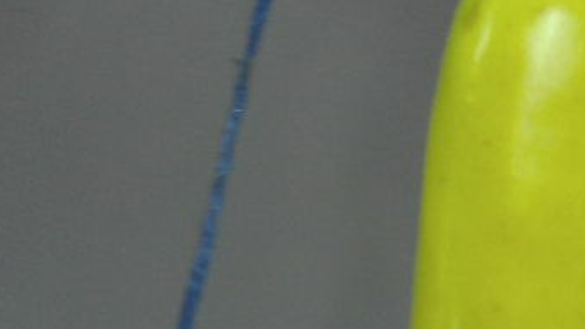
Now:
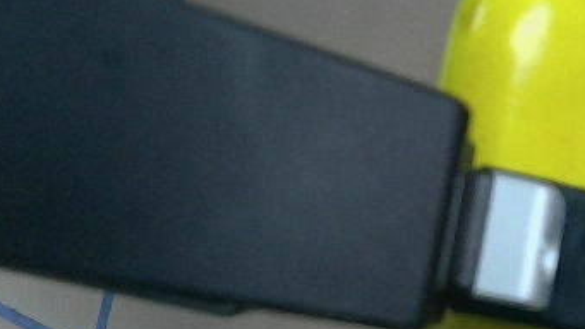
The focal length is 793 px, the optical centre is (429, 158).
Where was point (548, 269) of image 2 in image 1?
out of view
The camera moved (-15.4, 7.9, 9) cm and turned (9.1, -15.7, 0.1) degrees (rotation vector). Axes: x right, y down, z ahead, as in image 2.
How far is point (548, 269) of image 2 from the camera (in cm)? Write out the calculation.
In image 1: out of view, so can't triangulate
Depth ~ 10.9 cm
